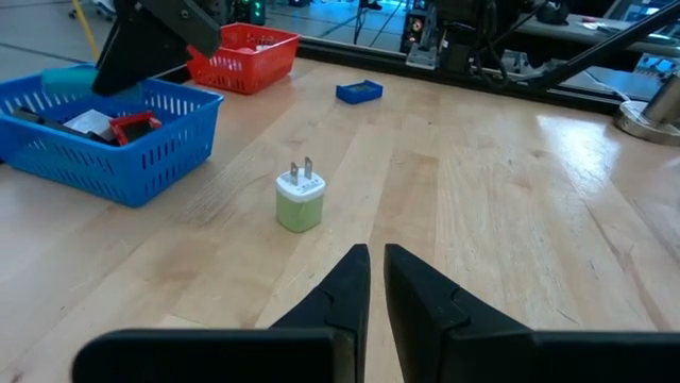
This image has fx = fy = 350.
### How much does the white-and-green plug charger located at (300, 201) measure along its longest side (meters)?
Approx. 0.047m.

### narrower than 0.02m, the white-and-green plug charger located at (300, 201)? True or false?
False.

